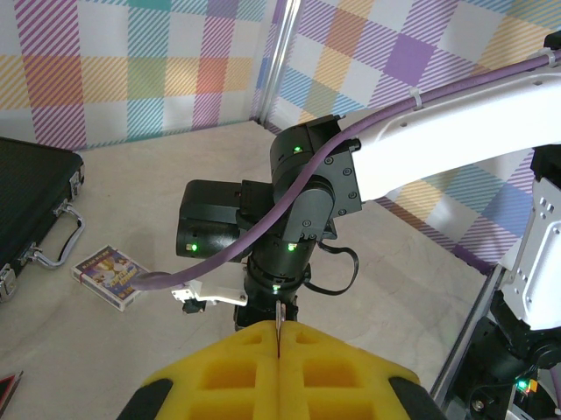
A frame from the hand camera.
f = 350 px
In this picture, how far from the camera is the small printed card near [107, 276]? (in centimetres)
43.8 cm or so.

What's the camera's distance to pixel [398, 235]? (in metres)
About 0.733 m from the camera.

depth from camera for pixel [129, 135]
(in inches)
Depth: 30.0 in.

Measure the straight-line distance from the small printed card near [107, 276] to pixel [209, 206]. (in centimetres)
Estimated: 23.7 cm.

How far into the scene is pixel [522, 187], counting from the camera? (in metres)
It's about 0.691 m away.

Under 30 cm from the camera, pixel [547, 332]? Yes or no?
no

